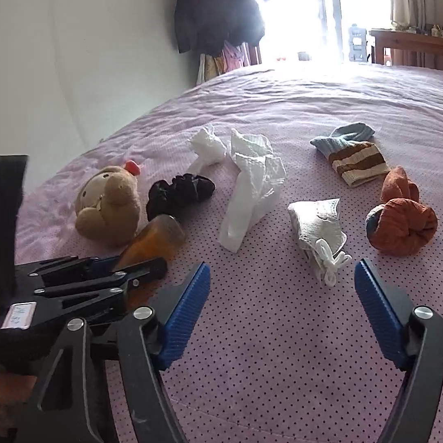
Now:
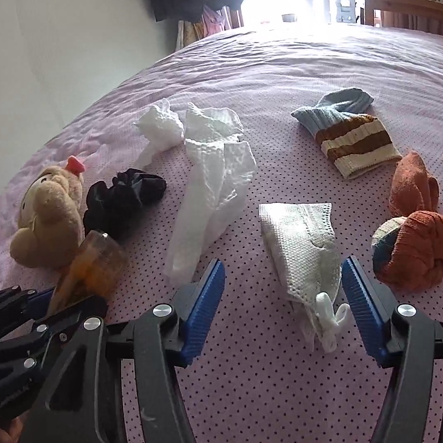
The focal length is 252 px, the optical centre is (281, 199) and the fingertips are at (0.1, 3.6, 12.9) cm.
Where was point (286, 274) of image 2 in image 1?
[305, 240]
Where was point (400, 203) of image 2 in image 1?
[387, 198]
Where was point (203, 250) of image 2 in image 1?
[248, 228]
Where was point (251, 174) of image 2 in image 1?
[283, 180]
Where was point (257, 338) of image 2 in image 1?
[287, 282]
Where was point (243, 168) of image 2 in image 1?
[277, 175]
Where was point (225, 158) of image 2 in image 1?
[265, 167]
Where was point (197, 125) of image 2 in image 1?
[240, 146]
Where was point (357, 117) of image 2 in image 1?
[359, 144]
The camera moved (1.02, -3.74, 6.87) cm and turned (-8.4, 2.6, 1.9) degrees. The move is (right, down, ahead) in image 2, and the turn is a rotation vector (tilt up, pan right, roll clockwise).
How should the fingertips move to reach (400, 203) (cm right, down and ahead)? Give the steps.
In image 1: (387, 198)
Lens distortion: significant, but it mostly cancels in the depth
Without the rotation = (387, 198) rotated by (8.4, -2.6, -1.9) degrees = (374, 158)
Parallax in y = 158 - 203 = -45 px
Pixels from centre = 158 - 199 = -41 px
Depth = (focal length * move down - pixels from centre * move ahead) / parallax = (252 * (-3.74) - (-41) * 6.87) / (-45) = (-942.48 - (-281.67)) / (-45) = -660.81 / (-45) = 14.7 cm
Right of the camera ≈ 7.6 cm
Down from the camera ≈ 0.3 cm
From the fingertips = (right, down, depth) - fingertips = (7.6, 0.3, 14.7) - (0.1, 3.6, 12.9) = (7.5, -3.3, 1.8) cm
Would closing now pinch that exact spot? no
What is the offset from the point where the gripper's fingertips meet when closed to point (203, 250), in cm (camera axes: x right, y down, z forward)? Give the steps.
In image 1: (248, 228)
Lens distortion: small
Without the rotation = (248, 228) rotated by (8.4, -2.6, -1.9) degrees = (237, 192)
Parallax in y = 192 - 250 = -58 px
Pixels from centre = 192 - 199 = -7 px
Depth = (focal length * move down - pixels from centre * move ahead) / parallax = (252 * (-3.74) - (-7) * 6.87) / (-58) = (-942.48 - (-48.09)) / (-58) = -894.39 / (-58) = 15.4 cm
Right of the camera ≈ -5.0 cm
Down from the camera ≈ 3.3 cm
From the fingertips = (right, down, depth) - fingertips = (-5.0, 3.3, 15.4) - (0.1, 3.6, 12.9) = (-5.1, -0.3, 2.5) cm
Would closing now pinch that exact spot? no
